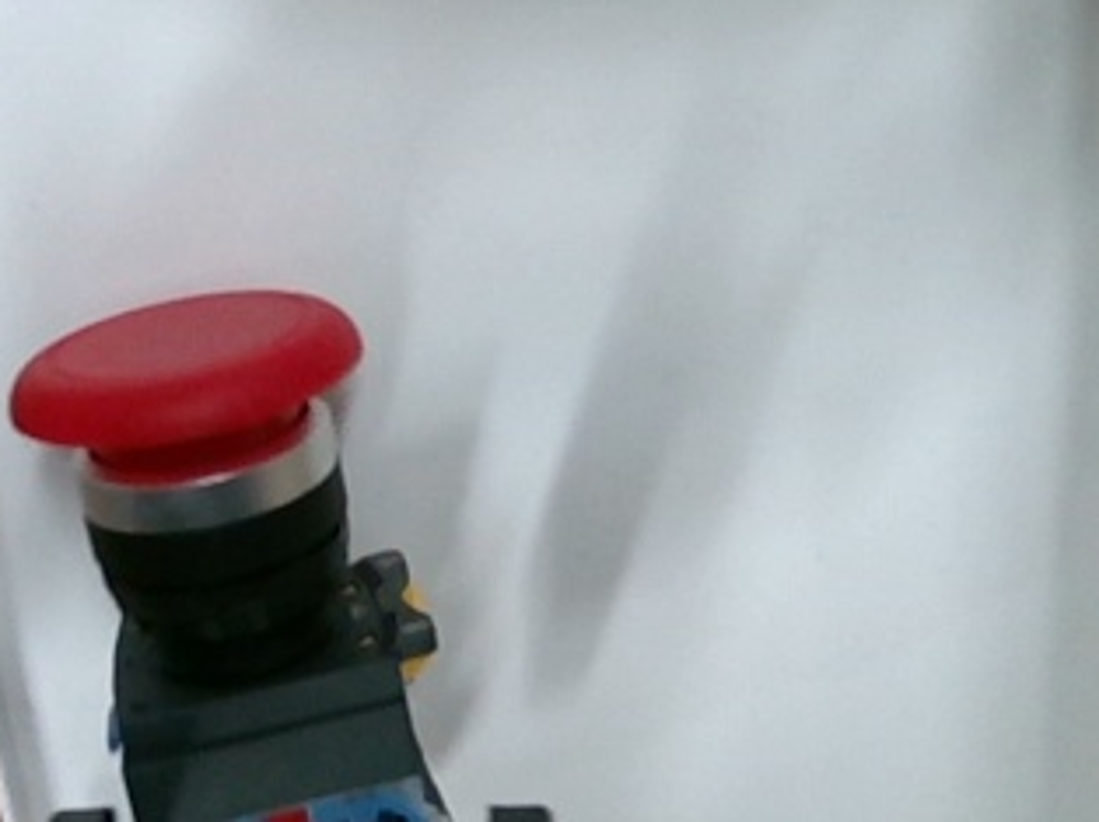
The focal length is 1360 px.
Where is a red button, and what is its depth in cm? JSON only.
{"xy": [190, 386], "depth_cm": 14.0}
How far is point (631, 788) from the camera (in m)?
0.196
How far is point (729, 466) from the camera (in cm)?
18.1
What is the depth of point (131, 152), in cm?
15.7
